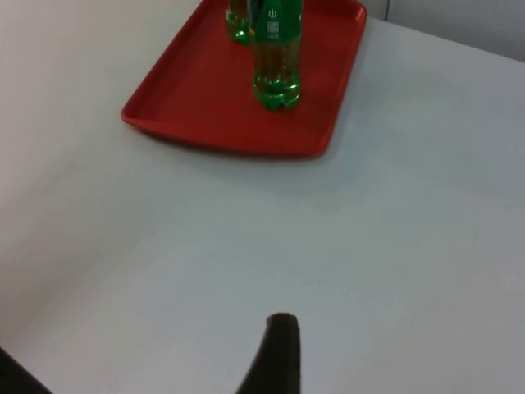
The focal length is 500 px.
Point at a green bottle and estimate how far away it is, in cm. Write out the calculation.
Pixel: (276, 29)
Edges: (254, 54), (299, 54)
Size in pixels = 299 - 254 = 45 px
True size ≈ 5.2 cm
Depth = focal length * true size / size in pixels = 500 * 5.2 / 45 = 57.8 cm
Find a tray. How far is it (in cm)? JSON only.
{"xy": [194, 100], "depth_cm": 65.0}
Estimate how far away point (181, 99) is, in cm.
65.1
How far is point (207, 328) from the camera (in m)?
0.429
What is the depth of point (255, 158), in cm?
57.1
